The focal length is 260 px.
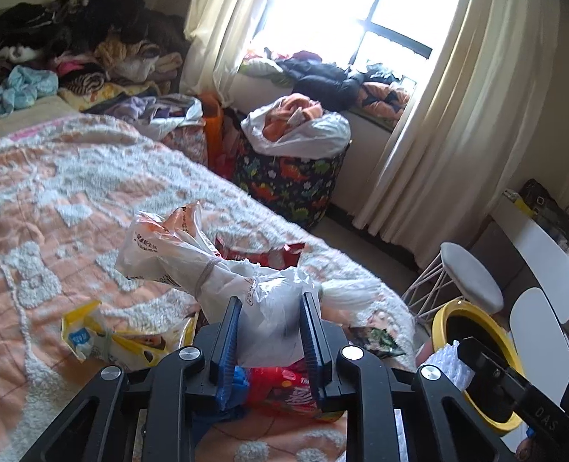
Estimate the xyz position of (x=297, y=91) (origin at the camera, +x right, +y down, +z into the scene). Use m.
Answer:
(0.083, -0.803, 1.356)

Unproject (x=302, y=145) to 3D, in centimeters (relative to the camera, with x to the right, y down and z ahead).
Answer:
(7.8, -35.0, 103.4)

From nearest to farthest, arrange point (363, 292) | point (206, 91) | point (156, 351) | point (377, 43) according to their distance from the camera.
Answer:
point (156, 351) → point (363, 292) → point (206, 91) → point (377, 43)

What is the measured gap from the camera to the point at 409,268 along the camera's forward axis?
144.2 centimetres

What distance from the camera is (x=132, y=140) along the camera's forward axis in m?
0.46

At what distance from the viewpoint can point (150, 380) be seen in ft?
0.20

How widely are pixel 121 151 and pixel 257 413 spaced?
1.570 feet

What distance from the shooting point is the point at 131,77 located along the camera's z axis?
1.12 meters

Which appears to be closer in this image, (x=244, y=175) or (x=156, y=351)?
(x=156, y=351)

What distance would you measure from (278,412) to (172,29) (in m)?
1.92

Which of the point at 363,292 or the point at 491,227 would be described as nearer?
the point at 363,292

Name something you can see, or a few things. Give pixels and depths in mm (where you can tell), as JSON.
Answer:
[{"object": "big bed", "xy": [35, 194]}, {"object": "white bag", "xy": [268, 308], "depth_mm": 114}, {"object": "yellow wrapper", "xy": [115, 342], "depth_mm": 138}]

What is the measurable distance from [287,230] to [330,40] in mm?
2117

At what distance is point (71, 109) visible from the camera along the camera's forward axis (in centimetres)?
60.9

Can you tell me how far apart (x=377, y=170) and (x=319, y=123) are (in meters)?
0.43

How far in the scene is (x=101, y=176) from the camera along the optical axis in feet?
1.08

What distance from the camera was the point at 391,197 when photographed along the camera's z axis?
1.25 metres

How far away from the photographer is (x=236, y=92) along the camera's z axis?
5.016 feet
